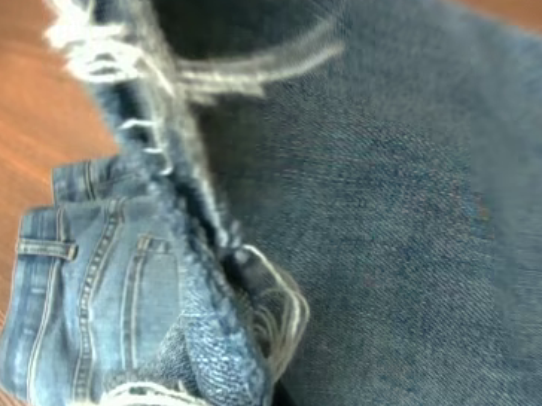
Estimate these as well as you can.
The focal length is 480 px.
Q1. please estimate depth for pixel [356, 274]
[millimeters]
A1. 304 mm.

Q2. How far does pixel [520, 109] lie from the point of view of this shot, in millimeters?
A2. 302 mm.

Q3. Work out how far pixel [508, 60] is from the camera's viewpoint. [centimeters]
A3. 31.4 cm.

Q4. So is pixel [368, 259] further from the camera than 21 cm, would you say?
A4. Yes.

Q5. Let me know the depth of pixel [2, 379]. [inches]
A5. 14.7 in.

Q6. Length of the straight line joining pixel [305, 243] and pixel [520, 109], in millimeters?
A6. 152 mm.

